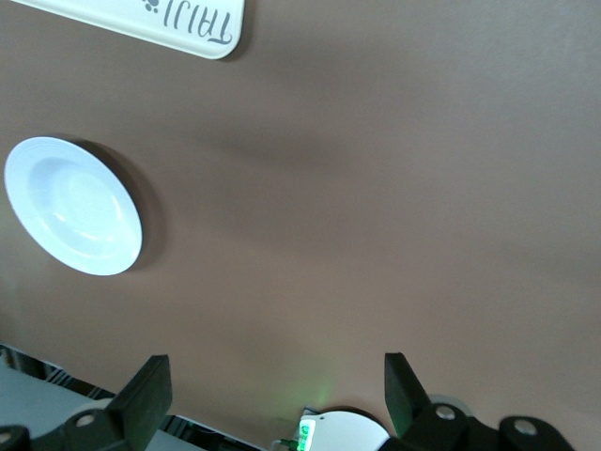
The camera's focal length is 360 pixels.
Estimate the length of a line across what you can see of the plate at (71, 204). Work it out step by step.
Physical span ≈ 21.9 cm
Opposite edges: (15, 147), (131, 264)
Span in pixels = √((131 − 15)² + (264 − 147)²) = 165 px
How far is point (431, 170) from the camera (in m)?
0.399
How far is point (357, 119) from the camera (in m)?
0.394
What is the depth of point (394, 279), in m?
0.477
